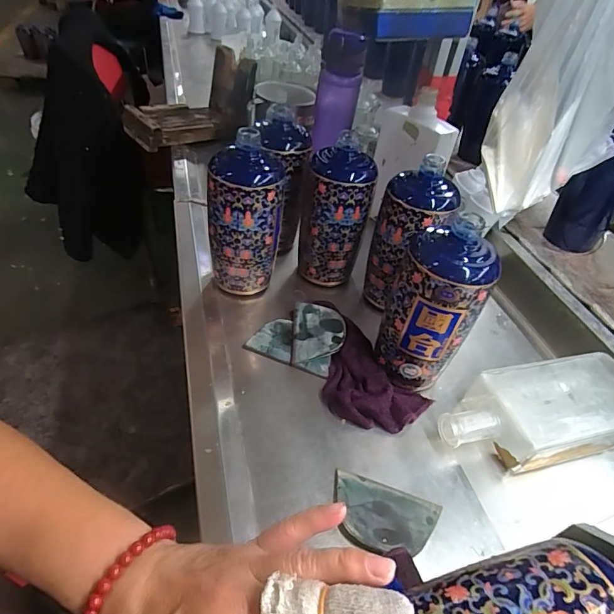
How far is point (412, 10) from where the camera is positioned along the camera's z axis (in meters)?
0.506

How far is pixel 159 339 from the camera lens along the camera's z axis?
1160 millimetres

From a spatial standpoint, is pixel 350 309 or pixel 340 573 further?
pixel 350 309

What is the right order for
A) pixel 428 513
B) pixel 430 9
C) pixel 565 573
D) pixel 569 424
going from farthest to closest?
1. pixel 430 9
2. pixel 569 424
3. pixel 428 513
4. pixel 565 573

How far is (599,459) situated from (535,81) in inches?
15.10

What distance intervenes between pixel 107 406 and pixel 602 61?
1142 mm

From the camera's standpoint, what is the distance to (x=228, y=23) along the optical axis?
4.792 ft

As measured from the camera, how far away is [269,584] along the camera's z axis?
0.203 m

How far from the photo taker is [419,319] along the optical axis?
15.05 inches

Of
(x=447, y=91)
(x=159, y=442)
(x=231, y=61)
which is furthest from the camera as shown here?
(x=159, y=442)

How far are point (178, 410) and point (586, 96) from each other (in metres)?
0.988

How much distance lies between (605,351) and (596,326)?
0.044m

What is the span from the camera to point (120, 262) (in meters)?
1.606

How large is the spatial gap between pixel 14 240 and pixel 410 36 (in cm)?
168.3

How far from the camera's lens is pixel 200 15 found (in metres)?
1.458

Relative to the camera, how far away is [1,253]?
62.81 inches

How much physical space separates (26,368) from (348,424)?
107.9 cm

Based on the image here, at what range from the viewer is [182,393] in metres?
1.058

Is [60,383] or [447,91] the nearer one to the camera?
[447,91]

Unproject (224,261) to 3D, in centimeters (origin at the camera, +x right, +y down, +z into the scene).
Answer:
(-9.7, -5.4, 49.4)

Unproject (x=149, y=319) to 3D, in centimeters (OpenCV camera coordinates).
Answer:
(-47.0, 3.8, 125.0)

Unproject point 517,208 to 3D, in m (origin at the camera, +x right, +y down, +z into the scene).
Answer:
(0.239, -0.112, 0.477)

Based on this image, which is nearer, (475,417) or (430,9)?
(475,417)
